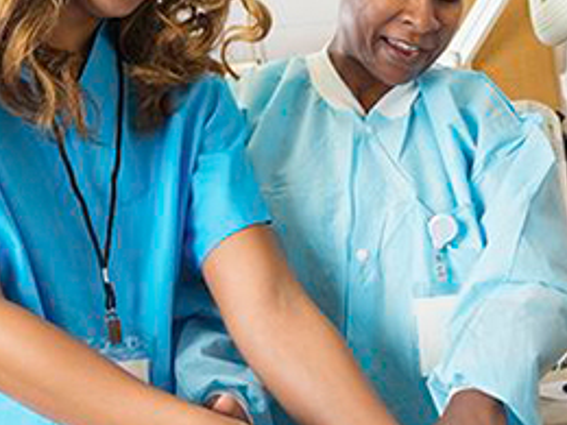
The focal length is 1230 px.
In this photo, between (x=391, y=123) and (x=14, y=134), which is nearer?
(x=14, y=134)

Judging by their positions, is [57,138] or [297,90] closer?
[57,138]

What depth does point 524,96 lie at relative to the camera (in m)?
3.84

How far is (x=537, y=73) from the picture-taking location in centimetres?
385

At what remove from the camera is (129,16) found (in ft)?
4.74

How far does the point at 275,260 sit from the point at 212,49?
0.90 ft

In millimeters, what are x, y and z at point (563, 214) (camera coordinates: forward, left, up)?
(1577, -366, -2)

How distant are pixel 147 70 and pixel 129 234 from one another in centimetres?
19

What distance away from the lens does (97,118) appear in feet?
4.53

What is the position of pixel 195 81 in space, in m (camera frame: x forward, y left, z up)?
(1.48, 0.10, 0.15)

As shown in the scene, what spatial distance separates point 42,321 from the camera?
1.14 metres

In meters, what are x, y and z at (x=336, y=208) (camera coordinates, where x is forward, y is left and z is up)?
(1.60, -0.07, 0.01)

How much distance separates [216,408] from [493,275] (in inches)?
14.9

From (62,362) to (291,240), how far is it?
55cm

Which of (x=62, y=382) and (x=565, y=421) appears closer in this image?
(x=62, y=382)

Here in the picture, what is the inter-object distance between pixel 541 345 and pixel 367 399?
0.70 ft

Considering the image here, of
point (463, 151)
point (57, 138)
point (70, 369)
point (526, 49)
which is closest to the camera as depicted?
point (70, 369)

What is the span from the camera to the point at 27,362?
112 cm

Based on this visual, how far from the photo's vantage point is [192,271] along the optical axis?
147 cm

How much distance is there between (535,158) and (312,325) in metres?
0.38

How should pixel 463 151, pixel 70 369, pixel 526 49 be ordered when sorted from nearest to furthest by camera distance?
pixel 70 369 < pixel 463 151 < pixel 526 49

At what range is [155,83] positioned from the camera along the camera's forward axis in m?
1.43

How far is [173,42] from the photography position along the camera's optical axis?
1.45 meters
